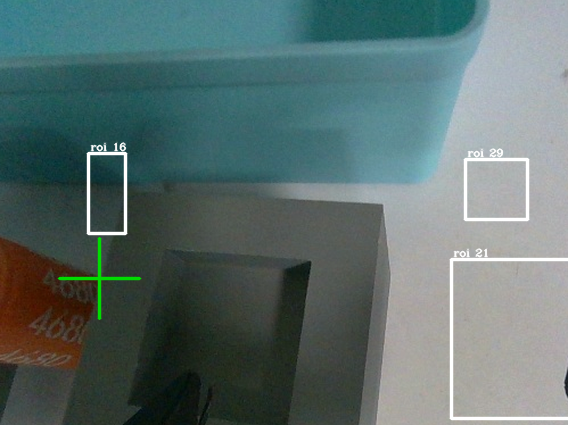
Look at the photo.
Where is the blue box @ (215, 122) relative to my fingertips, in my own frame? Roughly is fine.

Left 5 centimeters; up 3 centimeters; forward 11 centimeters.

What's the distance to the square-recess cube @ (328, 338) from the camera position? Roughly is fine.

13 centimeters.

